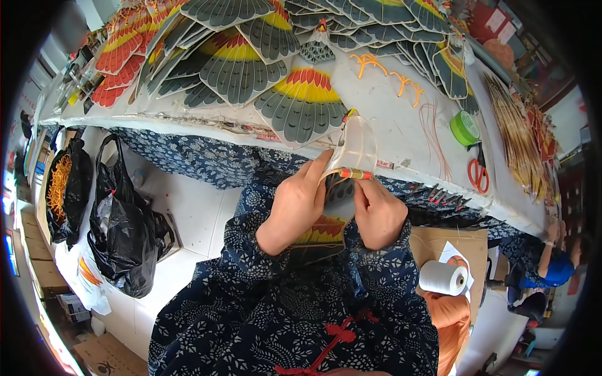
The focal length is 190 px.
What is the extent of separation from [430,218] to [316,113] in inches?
31.34

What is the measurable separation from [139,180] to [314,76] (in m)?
1.503

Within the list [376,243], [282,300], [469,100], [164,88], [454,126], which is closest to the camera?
[376,243]

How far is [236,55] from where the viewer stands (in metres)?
0.357

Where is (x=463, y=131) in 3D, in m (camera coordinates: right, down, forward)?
(0.486, -0.185, 0.410)

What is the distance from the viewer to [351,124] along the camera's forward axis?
0.828 feet

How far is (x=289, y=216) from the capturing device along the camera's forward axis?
0.266 metres

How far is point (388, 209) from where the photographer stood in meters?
0.238

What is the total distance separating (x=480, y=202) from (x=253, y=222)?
67.8 centimetres

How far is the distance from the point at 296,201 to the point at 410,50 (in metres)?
0.642

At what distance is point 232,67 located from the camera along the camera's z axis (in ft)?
1.191

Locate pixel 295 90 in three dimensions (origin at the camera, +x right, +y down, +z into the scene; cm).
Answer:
(-1.4, -22.7, 39.1)

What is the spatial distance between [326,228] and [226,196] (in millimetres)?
952

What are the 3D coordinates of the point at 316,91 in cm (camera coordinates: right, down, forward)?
(3.2, -22.8, 39.6)

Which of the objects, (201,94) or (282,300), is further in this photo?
(201,94)

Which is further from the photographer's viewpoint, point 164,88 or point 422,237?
point 422,237

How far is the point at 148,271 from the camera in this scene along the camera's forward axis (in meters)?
0.615

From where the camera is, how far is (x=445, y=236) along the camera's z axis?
0.618 m

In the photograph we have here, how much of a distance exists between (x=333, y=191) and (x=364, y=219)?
10.2cm

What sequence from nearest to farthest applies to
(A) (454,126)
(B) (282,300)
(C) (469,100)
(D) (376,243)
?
1. (D) (376,243)
2. (B) (282,300)
3. (A) (454,126)
4. (C) (469,100)

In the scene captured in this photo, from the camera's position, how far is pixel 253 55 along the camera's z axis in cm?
36.5

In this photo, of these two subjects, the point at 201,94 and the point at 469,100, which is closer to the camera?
the point at 201,94

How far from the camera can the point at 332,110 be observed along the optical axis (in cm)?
39.3
